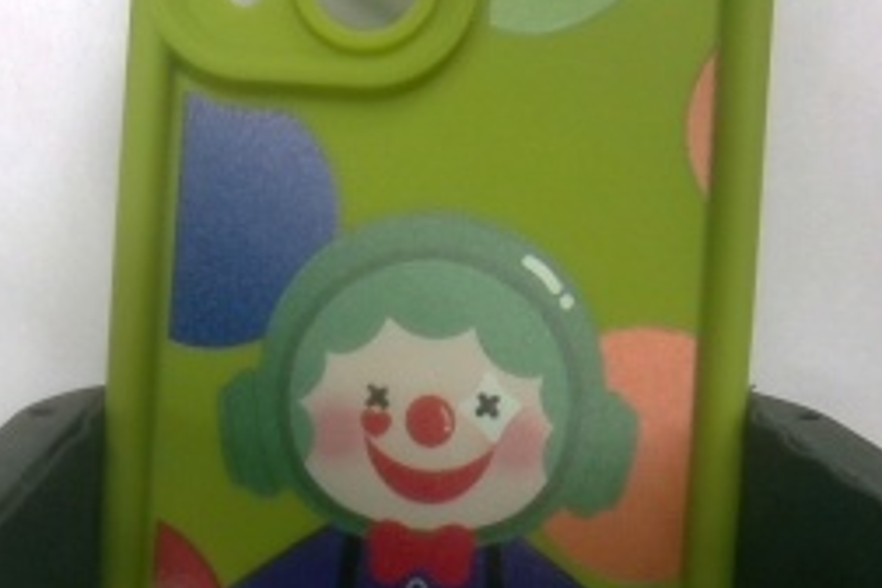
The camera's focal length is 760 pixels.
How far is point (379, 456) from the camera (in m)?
0.08
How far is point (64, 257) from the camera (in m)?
0.12
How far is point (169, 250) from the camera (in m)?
0.08
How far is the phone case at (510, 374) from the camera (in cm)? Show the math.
Real span ≈ 6.6 cm
Edge pixels: (114, 353), (743, 387)
Apparent span = √((743 − 114)² + (387 − 353)²) = 630 px
Distance from the camera = focal length × real span / apparent span = 760 × 6.6 / 630 = 8.0 cm
